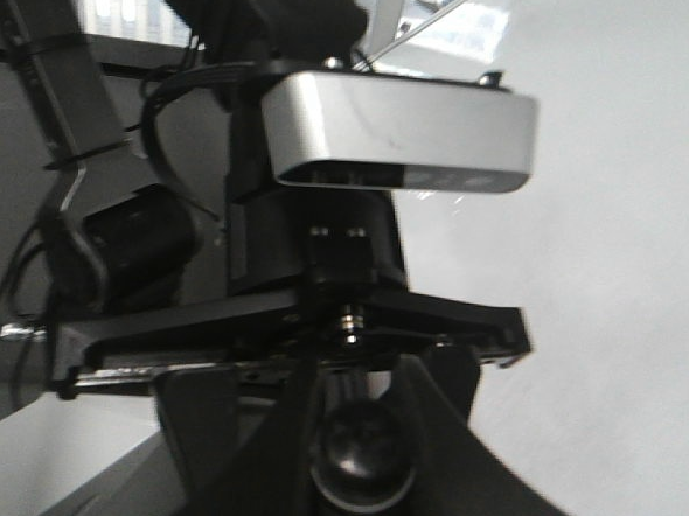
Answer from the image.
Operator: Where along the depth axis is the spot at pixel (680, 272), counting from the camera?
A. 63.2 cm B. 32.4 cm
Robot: B
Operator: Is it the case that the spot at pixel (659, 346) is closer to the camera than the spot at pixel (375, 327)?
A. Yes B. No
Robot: B
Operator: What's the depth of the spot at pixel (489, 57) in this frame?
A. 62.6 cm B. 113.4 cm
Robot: A
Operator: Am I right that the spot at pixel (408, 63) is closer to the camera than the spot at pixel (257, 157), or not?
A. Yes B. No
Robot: B
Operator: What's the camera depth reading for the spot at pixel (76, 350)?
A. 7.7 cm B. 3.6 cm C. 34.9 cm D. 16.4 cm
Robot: D
